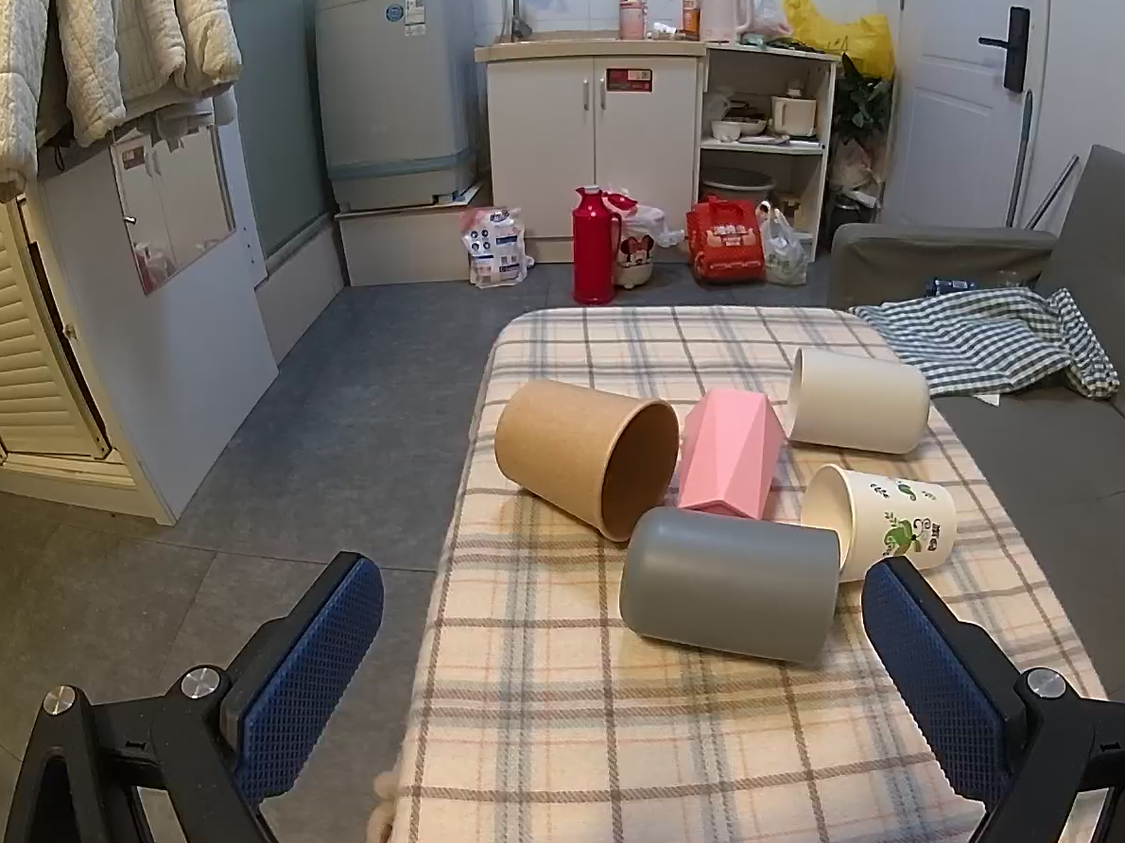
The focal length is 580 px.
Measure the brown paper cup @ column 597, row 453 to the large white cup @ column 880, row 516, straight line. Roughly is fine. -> 16 centimetres
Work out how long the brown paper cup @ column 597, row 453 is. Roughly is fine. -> 12 centimetres
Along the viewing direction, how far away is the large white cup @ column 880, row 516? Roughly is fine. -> 29 centimetres
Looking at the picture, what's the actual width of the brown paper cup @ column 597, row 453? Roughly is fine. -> 8 centimetres
